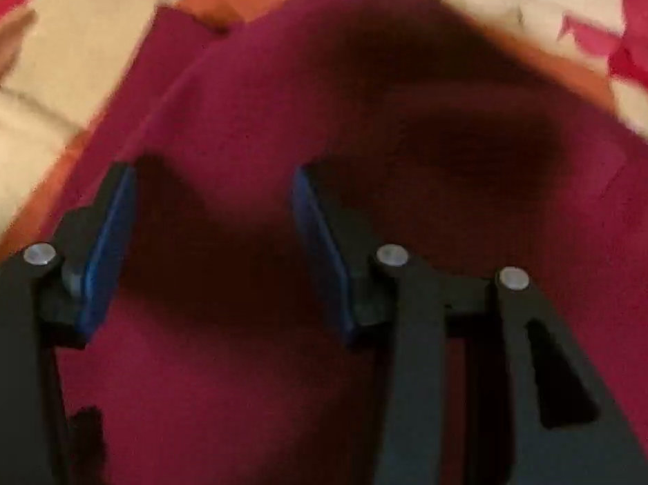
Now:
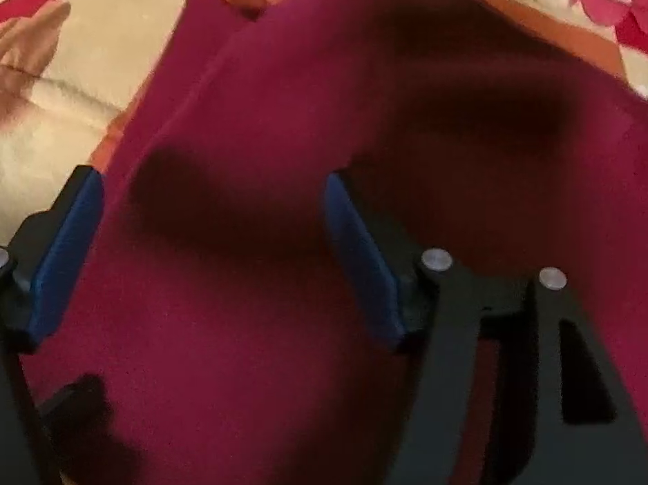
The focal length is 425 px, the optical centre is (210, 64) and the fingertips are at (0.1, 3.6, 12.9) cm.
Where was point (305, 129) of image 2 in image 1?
[276, 152]
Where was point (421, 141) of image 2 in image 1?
[399, 167]
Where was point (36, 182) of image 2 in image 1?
out of view
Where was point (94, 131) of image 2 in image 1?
[51, 148]
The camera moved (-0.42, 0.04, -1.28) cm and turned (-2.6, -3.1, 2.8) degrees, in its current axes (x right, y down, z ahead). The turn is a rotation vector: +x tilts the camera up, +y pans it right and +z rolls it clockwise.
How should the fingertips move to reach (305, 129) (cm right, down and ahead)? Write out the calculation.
Same point in image 1: (276, 152)
Lens distortion: small
Without the rotation = (276, 152) rotated by (2.6, 3.1, -2.8) degrees = (303, 129)
Parallax in x = 303 - 305 = -2 px, too small to triangulate
Depth by eye ~ 13.4 cm
Right of the camera = (x - centre x) * depth / focal length = (305 - 210) * 13.4 / 425 = 3.0 cm
Down from the camera = (y - centre y) * depth / focal length = (129 - 64) * 13.4 / 425 = 2.0 cm
From the fingertips = (right, down, depth) - fingertips = (3.0, 2.0, 13.4) - (0.1, 3.6, 12.9) = (2.9, -1.6, 0.5) cm
If I closed now, would that point be between the fingertips? maybe
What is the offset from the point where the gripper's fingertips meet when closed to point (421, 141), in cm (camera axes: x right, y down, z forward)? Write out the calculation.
Same point in image 1: (399, 167)
Lens distortion: too large to triangulate
Depth by eye ~ 12.6 cm
Right of the camera ~ 6.9 cm
Down from the camera ~ 2.5 cm
From the fingertips = (right, down, depth) - fingertips = (6.9, 2.5, 12.6) - (0.1, 3.6, 12.9) = (6.8, -1.1, -0.3) cm
If I closed now, would that point be between the fingertips? no
